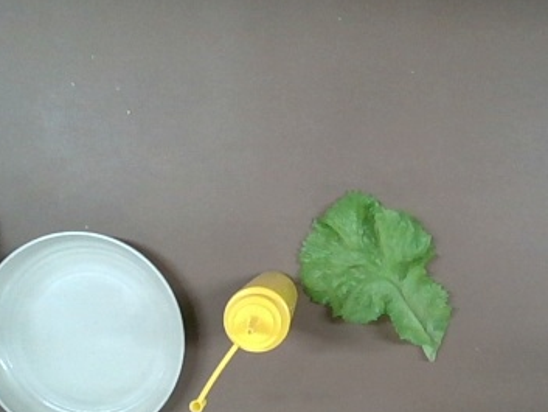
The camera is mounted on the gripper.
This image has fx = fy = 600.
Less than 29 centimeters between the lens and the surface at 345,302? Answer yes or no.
No.
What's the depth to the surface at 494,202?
54.4 centimeters.
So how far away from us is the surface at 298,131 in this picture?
56.8 centimeters.
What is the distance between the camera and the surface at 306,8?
56.8 centimeters.
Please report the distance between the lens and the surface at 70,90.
59.7 centimeters.
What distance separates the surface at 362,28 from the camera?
56.1 centimeters.
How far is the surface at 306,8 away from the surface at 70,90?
23.3 centimeters.
